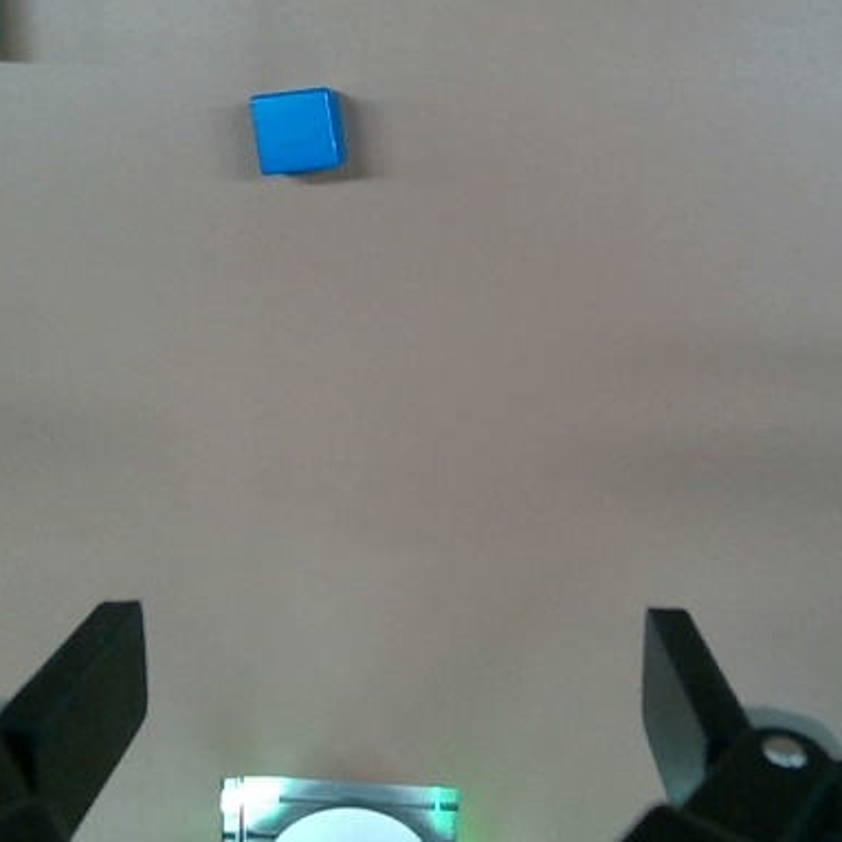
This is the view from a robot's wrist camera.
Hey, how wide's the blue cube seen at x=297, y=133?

The breadth of the blue cube seen at x=297, y=133 is about 0.056 meters.

